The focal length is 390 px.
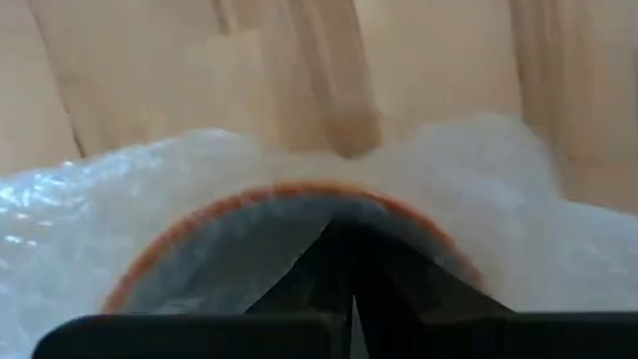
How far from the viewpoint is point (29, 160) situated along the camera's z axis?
16.5cm

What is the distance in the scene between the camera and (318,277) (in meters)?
0.067

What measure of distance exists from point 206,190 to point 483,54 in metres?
0.133

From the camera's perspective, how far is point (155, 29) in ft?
0.516

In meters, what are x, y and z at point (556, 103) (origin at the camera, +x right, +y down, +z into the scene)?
(0.106, -0.034, 0.170)

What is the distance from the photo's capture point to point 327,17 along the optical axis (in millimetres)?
159

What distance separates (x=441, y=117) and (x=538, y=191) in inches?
2.11

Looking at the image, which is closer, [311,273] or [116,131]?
[311,273]

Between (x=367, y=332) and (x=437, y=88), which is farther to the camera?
(x=437, y=88)

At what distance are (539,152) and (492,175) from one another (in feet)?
0.095

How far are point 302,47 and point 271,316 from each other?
14.4 cm

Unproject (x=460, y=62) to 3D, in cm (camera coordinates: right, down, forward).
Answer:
(6.1, -5.1, 16.5)

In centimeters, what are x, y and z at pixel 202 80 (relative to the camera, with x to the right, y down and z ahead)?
(-4.9, -4.2, 16.2)

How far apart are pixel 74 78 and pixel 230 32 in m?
0.069

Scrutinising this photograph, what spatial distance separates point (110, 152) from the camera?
0.166 m

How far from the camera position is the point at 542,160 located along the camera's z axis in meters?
0.171

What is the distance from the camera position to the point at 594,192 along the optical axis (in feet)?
0.583

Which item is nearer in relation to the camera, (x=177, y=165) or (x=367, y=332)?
(x=367, y=332)

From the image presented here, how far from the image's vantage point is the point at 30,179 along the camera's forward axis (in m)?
0.165

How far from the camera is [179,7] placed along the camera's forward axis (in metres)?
0.156

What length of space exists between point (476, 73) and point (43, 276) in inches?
8.06
